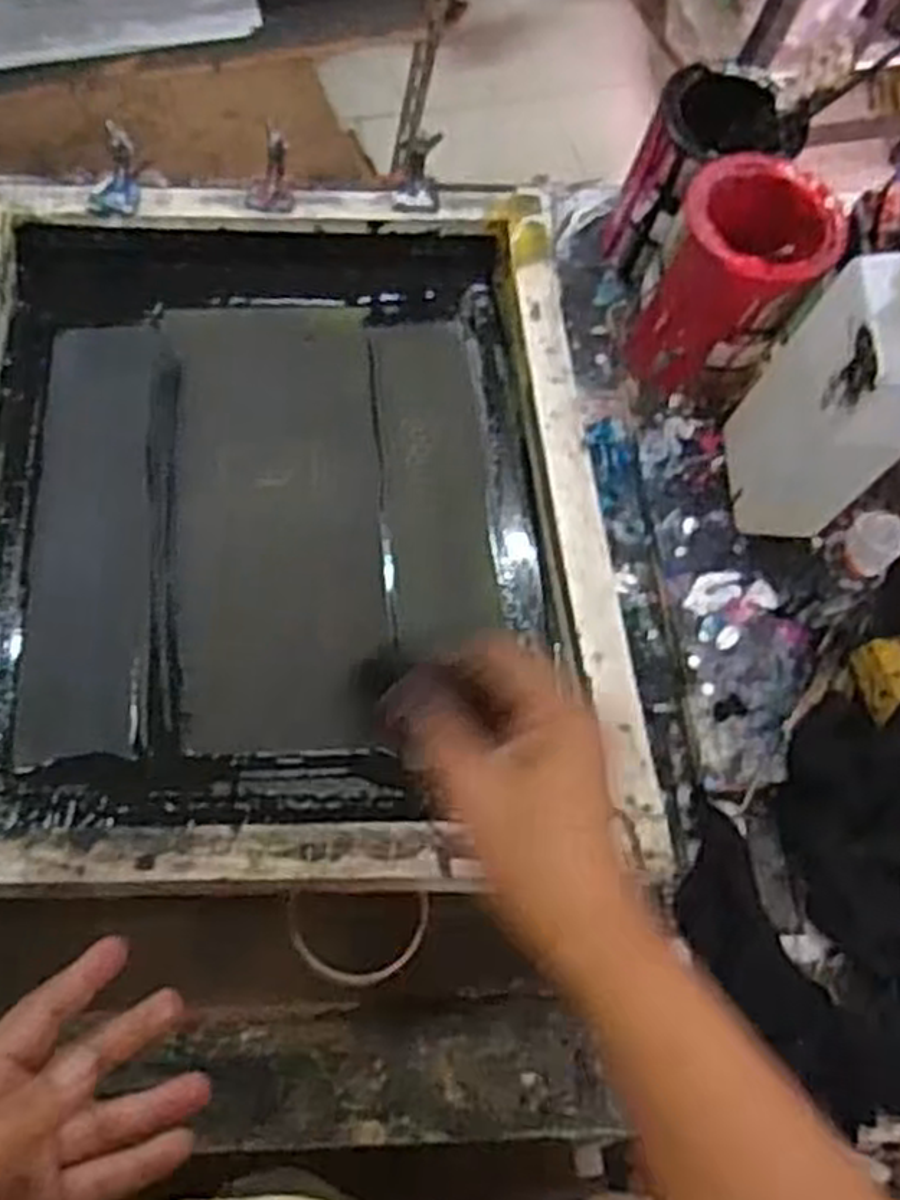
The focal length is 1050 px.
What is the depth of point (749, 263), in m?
0.729
